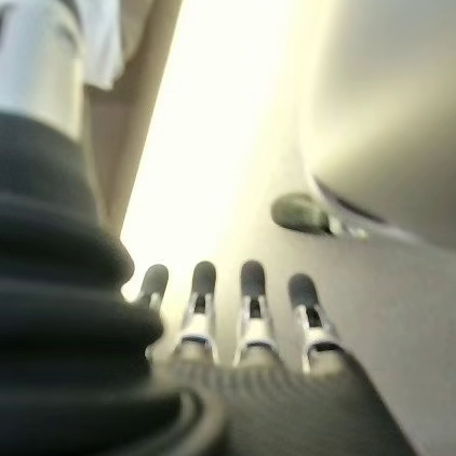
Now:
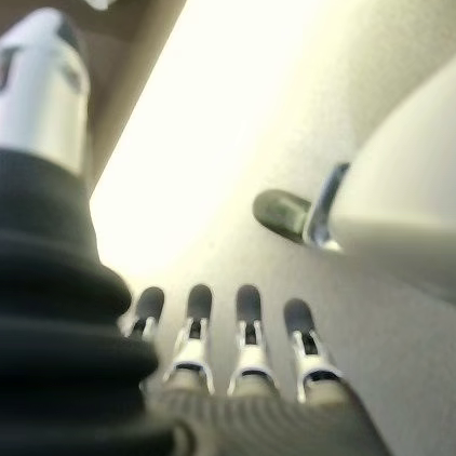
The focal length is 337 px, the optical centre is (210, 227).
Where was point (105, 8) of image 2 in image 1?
[110, 88]
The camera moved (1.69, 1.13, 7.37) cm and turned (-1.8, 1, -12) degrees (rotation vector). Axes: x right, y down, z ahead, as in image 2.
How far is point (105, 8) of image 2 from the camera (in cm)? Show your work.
In image 1: (110, 88)
Lens distortion: too large to triangulate
Depth by eye ≈ 35.9 cm
